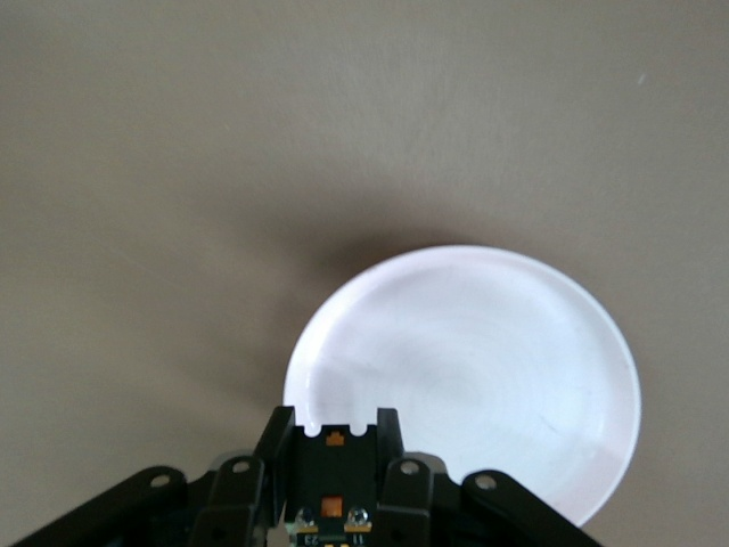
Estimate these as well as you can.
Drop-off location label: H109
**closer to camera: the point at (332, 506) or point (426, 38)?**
the point at (332, 506)

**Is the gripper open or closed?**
It's hard to tell from this view, as the fingertips aren't clearly visible.

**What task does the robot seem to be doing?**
It may be reaching for or handling the plate, though one photo can't confirm that.

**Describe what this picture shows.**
A black robotic gripper with a small circuit board reaches in from the bottom edge, next to a round white plate on a plain greyish-beige surface.

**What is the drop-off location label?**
H109

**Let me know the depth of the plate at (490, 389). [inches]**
9.5 inches

